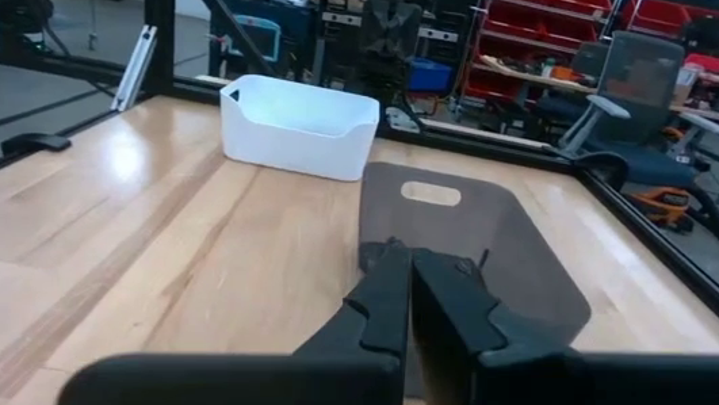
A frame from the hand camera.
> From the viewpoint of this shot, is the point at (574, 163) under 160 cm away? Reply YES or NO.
YES.
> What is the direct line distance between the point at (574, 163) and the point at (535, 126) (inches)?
Approximately 99.6 in.
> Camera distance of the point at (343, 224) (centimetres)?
I'd say 41.8 cm.
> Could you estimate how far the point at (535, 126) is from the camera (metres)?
3.038 m, roughly.
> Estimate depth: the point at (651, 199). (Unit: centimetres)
Roughly 269.2 cm from the viewpoint.
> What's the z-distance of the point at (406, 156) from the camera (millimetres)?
Approximately 630 mm.
